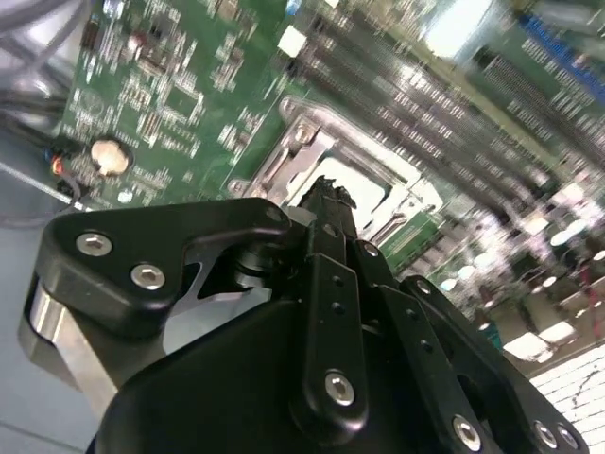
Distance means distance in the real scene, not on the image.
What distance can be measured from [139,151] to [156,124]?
21 mm

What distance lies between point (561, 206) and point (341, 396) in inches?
6.72

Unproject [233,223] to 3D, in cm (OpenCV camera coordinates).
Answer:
(-1.8, 0.0, 9.8)

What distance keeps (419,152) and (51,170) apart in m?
0.209

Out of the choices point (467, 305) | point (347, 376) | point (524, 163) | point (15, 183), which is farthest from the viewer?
point (467, 305)

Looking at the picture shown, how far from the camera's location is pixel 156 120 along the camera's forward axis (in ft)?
0.633

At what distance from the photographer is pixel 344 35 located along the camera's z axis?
0.158 metres

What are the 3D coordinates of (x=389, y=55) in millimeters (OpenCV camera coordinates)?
(39, -74, 161)

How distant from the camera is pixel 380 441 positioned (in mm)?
63

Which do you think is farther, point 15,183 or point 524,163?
point 15,183

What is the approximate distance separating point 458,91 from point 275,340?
0.146 meters

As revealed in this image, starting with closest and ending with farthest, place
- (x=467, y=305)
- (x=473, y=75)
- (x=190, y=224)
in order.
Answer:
(x=190, y=224) → (x=473, y=75) → (x=467, y=305)

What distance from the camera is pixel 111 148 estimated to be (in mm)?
198

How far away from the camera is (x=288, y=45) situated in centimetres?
14.9

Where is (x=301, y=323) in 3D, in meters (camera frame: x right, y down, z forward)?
(0.000, 0.020, 0.078)

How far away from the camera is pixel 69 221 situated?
0.238 ft

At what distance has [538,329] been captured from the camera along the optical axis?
0.220 metres

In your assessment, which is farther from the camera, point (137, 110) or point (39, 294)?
point (137, 110)

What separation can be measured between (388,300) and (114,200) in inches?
7.51

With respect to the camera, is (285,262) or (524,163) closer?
(285,262)

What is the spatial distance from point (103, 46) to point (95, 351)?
0.162 m

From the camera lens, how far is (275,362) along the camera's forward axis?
7.0 centimetres

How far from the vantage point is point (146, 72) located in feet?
0.587
